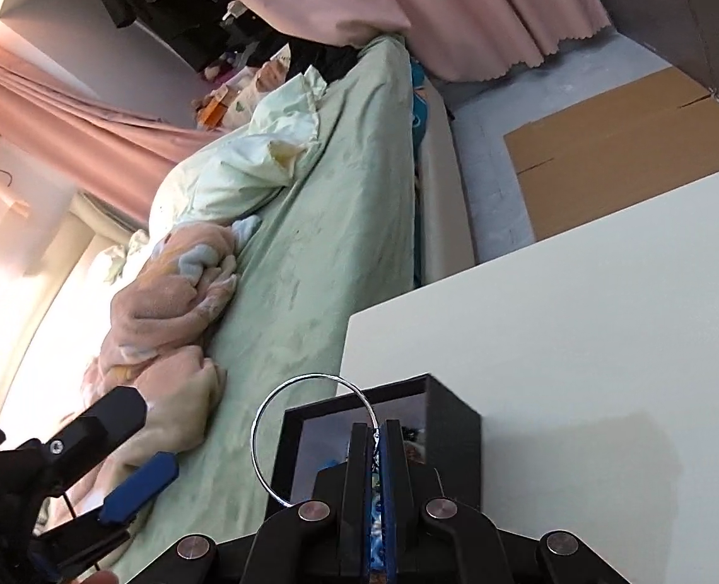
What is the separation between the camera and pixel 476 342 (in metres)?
0.234

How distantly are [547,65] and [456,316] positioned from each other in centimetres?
149.8

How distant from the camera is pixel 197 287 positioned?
544mm

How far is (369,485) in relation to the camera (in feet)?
0.297

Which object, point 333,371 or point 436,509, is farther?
point 333,371

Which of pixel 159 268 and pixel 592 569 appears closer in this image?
pixel 592 569

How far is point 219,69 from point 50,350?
1.918 m

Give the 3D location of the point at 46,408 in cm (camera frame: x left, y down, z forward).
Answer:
(150.0, 49.8, 133.9)

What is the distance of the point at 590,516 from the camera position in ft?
0.425

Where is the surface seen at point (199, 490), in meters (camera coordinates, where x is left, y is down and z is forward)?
(0.173, 0.206, 0.349)

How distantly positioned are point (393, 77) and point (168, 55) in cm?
197.9

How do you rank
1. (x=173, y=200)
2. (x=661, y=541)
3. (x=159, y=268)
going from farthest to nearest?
(x=173, y=200), (x=159, y=268), (x=661, y=541)

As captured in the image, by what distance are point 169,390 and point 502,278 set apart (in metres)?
0.371

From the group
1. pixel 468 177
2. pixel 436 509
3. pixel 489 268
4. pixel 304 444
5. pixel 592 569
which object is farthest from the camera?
pixel 468 177

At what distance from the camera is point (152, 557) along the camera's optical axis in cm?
34.4

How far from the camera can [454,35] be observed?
3.867 feet

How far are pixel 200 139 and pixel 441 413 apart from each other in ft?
6.107

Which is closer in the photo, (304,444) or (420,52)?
(304,444)

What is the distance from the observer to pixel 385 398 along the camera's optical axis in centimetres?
19.1

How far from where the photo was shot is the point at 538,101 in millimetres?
1124

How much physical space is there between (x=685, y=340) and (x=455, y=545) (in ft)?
0.539

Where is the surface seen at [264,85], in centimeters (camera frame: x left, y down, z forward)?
(41.7, -91.8, 150.7)

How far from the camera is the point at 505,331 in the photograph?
0.735 feet
